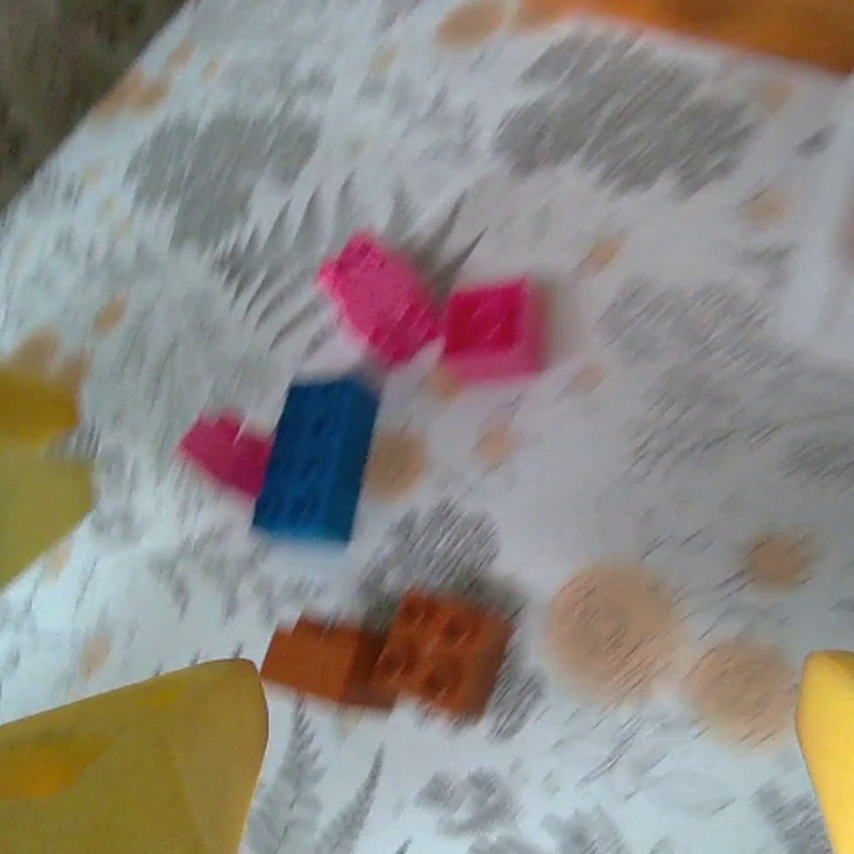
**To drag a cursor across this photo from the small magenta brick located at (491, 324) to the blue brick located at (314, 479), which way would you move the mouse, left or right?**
left

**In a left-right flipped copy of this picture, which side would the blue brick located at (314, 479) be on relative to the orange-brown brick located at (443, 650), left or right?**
right

